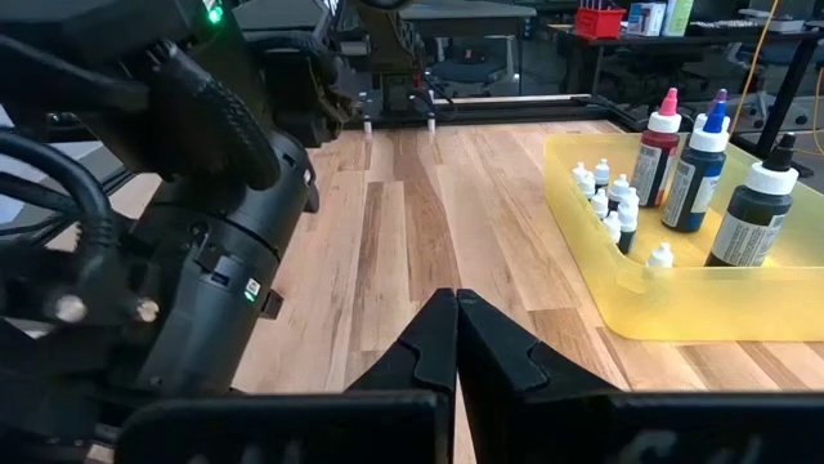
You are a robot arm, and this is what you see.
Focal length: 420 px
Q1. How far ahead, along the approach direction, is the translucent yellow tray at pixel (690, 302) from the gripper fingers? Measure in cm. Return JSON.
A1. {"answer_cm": 14.1}

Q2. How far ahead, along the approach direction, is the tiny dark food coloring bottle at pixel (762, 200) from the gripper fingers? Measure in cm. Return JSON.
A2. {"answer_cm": 19.6}

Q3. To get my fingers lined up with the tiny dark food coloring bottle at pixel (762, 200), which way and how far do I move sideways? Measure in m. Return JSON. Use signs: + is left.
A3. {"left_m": -0.240}

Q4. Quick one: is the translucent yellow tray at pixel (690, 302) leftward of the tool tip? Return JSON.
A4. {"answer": false}

